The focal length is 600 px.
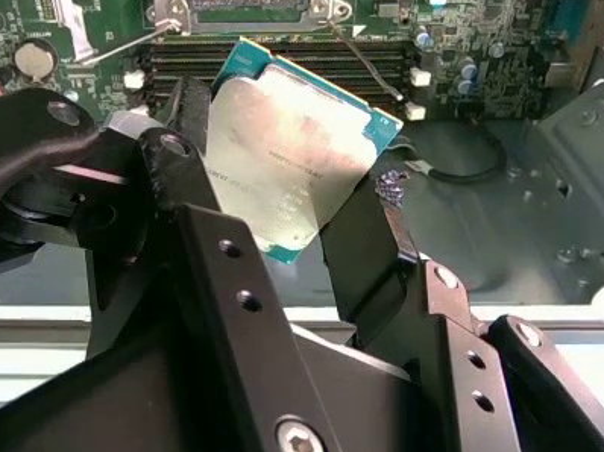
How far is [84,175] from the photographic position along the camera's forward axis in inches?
3.97

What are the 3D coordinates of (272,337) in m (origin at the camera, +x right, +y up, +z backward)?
(-0.004, -0.014, -0.076)

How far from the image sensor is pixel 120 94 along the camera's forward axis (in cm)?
32.0

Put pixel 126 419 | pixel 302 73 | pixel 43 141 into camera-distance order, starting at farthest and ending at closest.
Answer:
pixel 302 73 → pixel 43 141 → pixel 126 419

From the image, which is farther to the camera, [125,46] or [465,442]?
[125,46]

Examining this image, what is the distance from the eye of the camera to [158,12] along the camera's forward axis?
286 mm

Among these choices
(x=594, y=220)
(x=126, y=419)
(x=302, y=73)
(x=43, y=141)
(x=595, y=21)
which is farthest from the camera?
(x=595, y=21)

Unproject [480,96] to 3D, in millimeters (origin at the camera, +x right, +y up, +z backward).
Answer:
(97, 71, -335)

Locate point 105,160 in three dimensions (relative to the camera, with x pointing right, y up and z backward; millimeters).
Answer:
(-36, 12, -106)

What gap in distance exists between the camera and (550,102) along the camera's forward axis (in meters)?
0.33

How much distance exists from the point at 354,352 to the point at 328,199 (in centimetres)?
6.3

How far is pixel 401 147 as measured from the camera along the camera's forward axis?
1.068 feet

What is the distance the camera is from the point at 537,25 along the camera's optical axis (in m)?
0.31

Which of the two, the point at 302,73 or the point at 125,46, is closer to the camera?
the point at 302,73

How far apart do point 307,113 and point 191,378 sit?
3.11 inches

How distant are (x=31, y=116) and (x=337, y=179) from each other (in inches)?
2.93

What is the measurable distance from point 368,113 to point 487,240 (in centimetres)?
14.6

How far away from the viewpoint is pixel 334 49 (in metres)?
0.31

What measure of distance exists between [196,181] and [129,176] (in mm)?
13

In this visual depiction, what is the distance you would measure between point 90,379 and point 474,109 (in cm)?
31.0

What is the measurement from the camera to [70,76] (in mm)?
311

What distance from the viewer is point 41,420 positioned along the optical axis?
2.32 inches

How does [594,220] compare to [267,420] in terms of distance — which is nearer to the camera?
[267,420]
